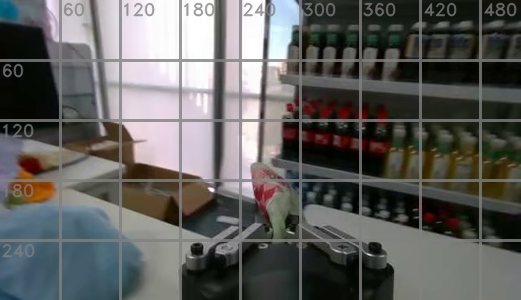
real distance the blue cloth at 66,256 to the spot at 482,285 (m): 0.6
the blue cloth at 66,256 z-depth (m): 0.3
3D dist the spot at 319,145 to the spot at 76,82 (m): 2.3
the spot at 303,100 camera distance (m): 1.3
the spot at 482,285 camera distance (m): 0.4
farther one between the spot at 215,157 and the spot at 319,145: spot at 215,157
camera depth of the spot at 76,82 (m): 2.4
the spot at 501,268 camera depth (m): 0.5
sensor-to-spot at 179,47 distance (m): 2.0
